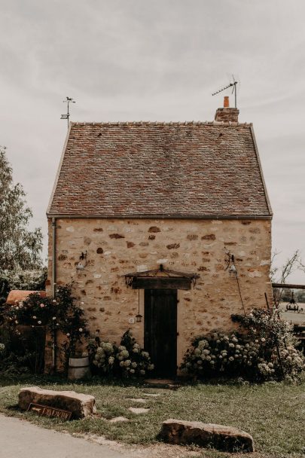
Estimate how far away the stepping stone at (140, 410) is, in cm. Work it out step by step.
Edge pixels: (128, 409), (149, 410)
Real size ≈ 34.5 cm
Apparent size = √((149 - 128)² + (410 - 409)²) = 21 px
Focal length ≈ 460 px
Depth = focal length · real size / apparent size = 460 · 34.5 / 21 = 755.7 cm
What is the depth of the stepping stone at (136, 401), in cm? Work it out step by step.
Edge pixels: (127, 399), (146, 401)
Real size ≈ 35.9 cm
Apparent size = √((146 - 127)² + (401 - 399)²) = 19 px
Depth = focal length · real size / apparent size = 460 · 35.9 / 19 = 869.2 cm
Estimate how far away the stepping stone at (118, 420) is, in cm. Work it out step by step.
Edge pixels: (109, 421), (129, 419)
Real size ≈ 30.1 cm
Apparent size = √((129 - 109)² + (421 - 419)²) = 20 px
Depth = focal length · real size / apparent size = 460 · 30.1 / 20 = 692.3 cm
